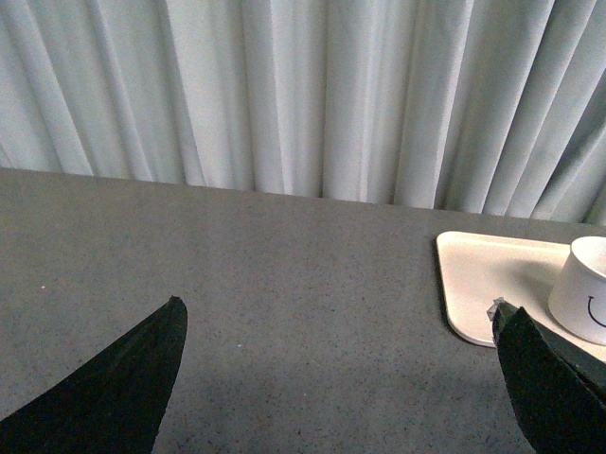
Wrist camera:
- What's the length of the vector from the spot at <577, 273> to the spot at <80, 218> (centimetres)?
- Just about 71.5 centimetres.
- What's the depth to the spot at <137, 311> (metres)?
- It's 0.447 metres away.
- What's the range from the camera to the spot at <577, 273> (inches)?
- 15.7 inches or so.
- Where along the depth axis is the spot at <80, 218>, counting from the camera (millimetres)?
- The spot at <80, 218> sits about 637 millimetres away.
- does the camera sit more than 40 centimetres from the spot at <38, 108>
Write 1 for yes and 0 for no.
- 1
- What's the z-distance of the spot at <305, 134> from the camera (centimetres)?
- 68.4 centimetres from the camera.
